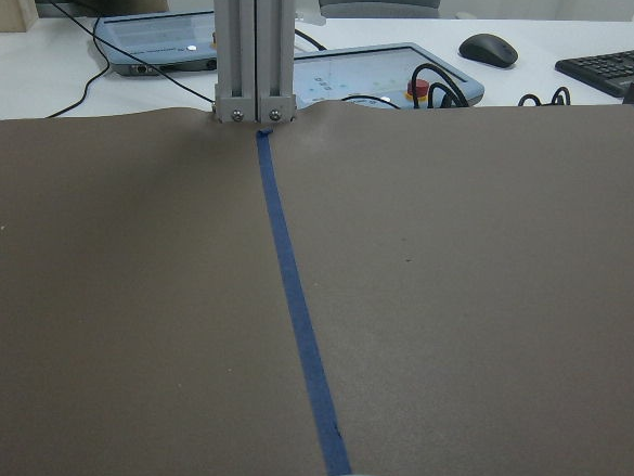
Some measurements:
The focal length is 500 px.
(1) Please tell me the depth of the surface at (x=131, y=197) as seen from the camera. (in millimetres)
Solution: About 343 mm.
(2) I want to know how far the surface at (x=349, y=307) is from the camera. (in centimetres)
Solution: Roughly 27.7 cm.
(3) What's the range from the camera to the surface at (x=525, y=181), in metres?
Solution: Around 0.391 m.
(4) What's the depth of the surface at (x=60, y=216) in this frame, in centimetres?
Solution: Around 32.3 cm.
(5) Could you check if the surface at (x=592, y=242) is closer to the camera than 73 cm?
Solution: Yes
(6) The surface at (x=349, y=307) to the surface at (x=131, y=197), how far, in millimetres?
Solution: About 172 mm.
